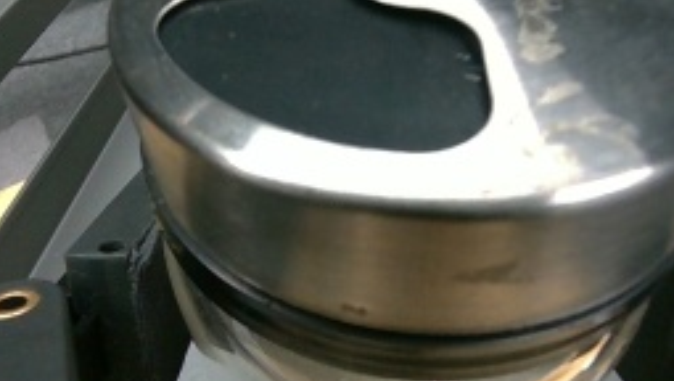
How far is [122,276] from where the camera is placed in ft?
0.250

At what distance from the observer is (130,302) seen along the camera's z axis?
7.7 cm

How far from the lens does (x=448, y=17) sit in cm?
6.3

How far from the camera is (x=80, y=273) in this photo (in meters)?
0.078

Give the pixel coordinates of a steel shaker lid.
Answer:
(437, 120)

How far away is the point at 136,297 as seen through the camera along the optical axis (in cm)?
7.7

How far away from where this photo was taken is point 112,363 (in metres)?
0.081
